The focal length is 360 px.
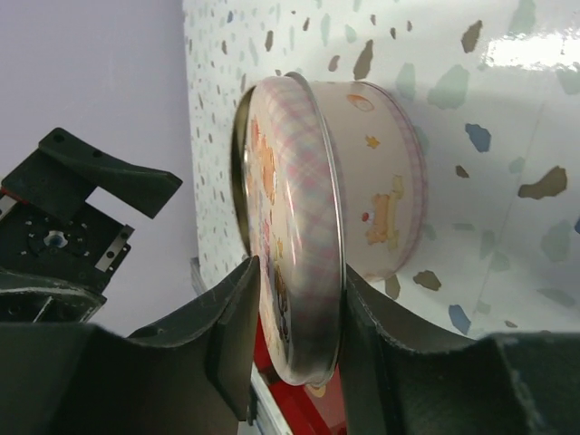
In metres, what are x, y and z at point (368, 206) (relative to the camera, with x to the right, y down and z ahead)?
(0.035, -0.008, 0.174)

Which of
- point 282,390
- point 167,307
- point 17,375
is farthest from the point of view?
point 167,307

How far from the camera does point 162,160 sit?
699 millimetres

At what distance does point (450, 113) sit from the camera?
169 mm

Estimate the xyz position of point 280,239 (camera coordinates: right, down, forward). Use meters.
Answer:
(-0.006, 0.006, 0.126)

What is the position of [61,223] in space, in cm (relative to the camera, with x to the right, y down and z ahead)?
(-18.4, 0.0, 27.5)

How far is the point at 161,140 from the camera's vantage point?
683 mm

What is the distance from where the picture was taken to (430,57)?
6.82 inches

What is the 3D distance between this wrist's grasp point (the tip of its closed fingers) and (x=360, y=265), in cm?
5.5

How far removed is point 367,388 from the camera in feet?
0.254

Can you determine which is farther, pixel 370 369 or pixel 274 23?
pixel 274 23

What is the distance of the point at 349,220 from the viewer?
0.560 feet

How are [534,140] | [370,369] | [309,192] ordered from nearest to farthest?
[370,369] < [309,192] < [534,140]

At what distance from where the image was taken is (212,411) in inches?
2.80

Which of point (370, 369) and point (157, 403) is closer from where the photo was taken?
point (157, 403)

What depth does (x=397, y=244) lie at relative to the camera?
0.195 metres

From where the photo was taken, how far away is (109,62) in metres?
0.592

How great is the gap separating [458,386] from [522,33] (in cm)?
14.7

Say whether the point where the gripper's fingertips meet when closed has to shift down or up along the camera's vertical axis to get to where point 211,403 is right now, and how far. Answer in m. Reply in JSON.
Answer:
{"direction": "down", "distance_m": 0.018}

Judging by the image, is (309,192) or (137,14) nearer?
(309,192)

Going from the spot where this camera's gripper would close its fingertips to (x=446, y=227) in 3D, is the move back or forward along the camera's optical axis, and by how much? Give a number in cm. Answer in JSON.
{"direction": "forward", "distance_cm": 3.2}

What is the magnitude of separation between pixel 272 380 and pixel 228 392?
0.347 meters

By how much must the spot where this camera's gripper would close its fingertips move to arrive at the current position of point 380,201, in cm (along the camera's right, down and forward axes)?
(4.2, -2.8, 2.7)

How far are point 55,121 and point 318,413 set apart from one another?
23.87 inches

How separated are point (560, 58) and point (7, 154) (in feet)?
2.392

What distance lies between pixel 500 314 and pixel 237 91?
1.155ft

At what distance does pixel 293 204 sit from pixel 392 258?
0.109m
